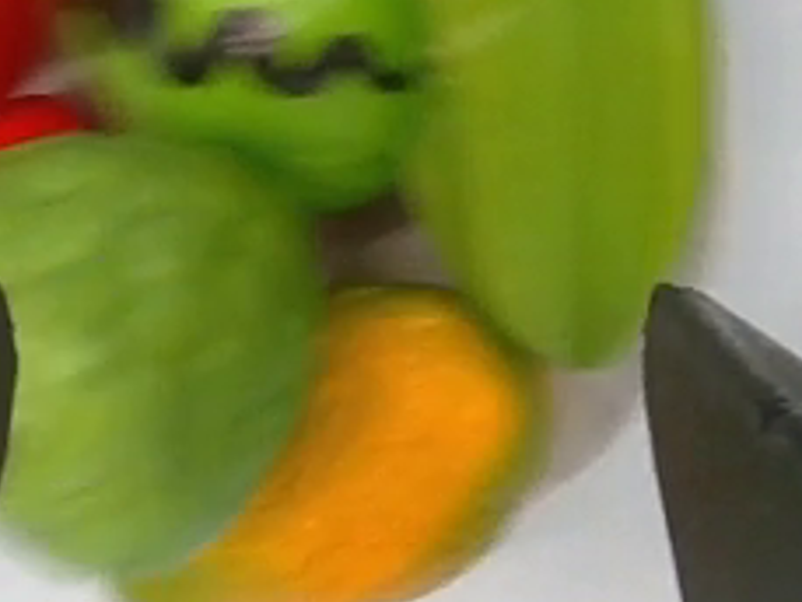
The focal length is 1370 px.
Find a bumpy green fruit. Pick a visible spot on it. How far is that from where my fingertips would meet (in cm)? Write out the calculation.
Where the fingertips would meet: at (324, 324), depth ~ 14.9 cm
Bumpy green fruit: at (155, 271), depth ~ 20.5 cm
Ahead = object depth - fingertip depth = 20.5 - 14.9 = 5.6 cm
Right of the fingertips ~ -2.6 cm
Down from the fingertips ~ -0.1 cm
Straight-line distance = sqrt(ahead**2 + right**2 + down**2) = sqrt(5.6**2 + (-2.6)**2 + (-0.1)**2) = 6.2 cm
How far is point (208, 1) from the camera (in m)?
0.236
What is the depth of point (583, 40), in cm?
21.6
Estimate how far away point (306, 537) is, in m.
0.249
